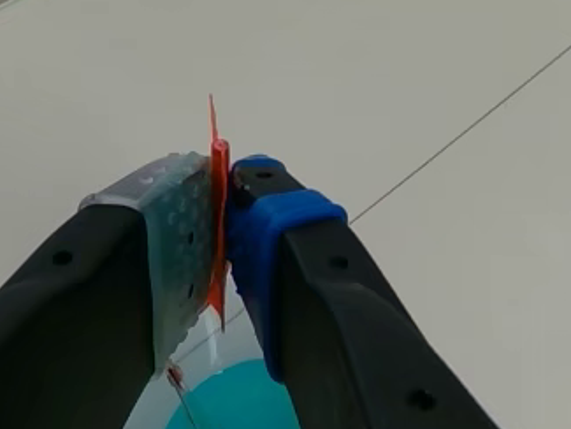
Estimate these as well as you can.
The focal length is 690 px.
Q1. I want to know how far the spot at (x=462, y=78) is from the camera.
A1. 36.0 cm.

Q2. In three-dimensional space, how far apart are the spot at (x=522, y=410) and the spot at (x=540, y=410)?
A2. 0.7 cm.

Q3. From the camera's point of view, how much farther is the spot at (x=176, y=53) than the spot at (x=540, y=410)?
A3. 11.6 cm.

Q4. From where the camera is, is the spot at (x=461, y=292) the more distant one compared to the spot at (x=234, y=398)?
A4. Yes.

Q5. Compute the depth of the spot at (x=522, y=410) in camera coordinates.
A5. 26.8 cm.

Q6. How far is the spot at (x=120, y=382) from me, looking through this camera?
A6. 9.9 cm.

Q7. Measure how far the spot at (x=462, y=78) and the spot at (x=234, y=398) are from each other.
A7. 20.8 cm.

